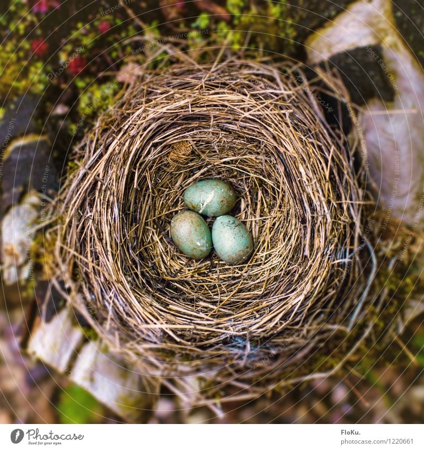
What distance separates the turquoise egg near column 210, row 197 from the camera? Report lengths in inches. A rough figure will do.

10 in

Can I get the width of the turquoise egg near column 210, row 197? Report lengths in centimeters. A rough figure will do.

2 cm

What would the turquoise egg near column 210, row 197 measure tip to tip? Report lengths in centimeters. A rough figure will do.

3 cm

